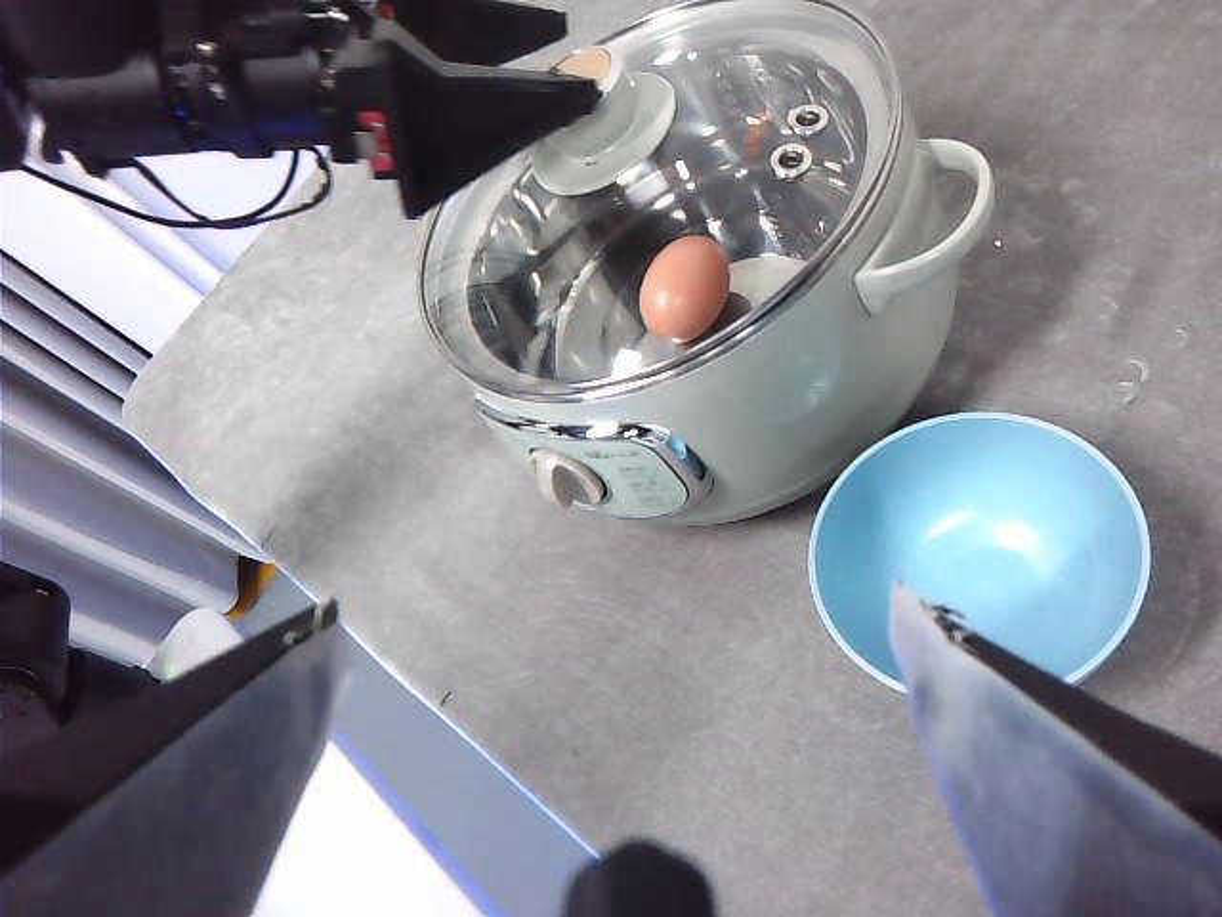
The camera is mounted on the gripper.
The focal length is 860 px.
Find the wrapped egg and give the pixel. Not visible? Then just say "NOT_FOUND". NOT_FOUND
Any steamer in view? Yes
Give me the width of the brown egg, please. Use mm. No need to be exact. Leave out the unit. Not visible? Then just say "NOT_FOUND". 43
